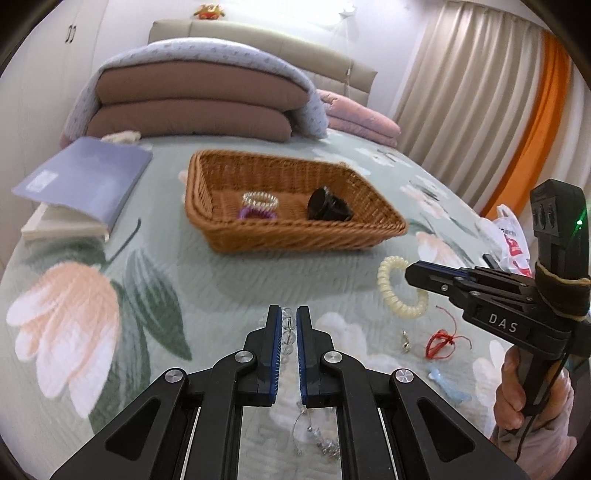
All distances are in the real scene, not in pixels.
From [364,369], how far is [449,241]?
550mm

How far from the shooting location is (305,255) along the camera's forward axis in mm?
279

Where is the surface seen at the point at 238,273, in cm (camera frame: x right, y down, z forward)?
(-5.5, 2.2, 23.2)

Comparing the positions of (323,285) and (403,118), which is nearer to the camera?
(323,285)

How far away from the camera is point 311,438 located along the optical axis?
13.0cm

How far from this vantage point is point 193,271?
216 millimetres

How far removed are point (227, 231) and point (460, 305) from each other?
0.606 ft

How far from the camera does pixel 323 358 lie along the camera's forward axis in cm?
7.9

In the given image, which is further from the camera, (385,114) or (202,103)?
(385,114)

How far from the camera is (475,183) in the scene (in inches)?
50.33

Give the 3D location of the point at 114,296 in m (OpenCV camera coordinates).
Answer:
(-0.165, 0.041, 0.164)

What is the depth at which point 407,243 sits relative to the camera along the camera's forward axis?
0.38 m

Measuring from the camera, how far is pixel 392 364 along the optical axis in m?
0.20

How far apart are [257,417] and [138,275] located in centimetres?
17.0

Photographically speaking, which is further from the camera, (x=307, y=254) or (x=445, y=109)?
(x=445, y=109)

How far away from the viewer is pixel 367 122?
119.9cm

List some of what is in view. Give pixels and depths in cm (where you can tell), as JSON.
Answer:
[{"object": "wicker basket", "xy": [258, 236]}, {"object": "clear bead bracelet", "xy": [287, 334]}, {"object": "black watch", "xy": [329, 204], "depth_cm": 28.3}, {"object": "cream coil hair tie", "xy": [389, 292]}, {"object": "floral bedspread", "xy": [110, 295], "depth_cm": 16.3}, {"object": "red string", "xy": [439, 343]}]

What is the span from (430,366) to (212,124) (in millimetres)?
675
